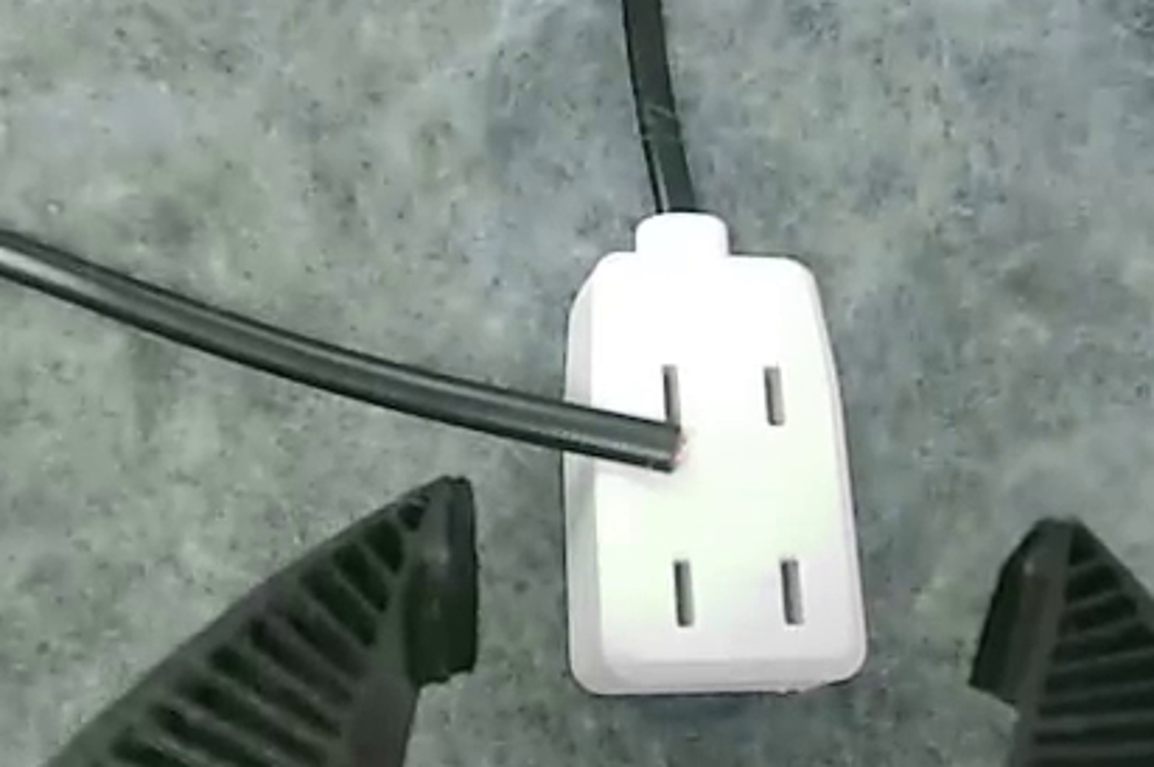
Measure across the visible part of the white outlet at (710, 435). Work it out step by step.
Real size: about 5.6 cm
Edges: (703, 215), (719, 691)
Size in the image = sqrt((719 - 703)^2 + (691 - 215)^2) = 476 px
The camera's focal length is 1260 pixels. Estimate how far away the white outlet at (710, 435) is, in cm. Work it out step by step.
Distance = focal length * real size / size in the image = 1260 * 5.6 / 476 = 14.8 cm
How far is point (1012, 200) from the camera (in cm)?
17.6
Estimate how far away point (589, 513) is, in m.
0.139
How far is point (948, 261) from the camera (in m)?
0.172
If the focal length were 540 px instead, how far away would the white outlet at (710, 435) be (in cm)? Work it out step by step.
Distance = focal length * real size / size in the image = 540 * 5.6 / 476 = 6.4 cm
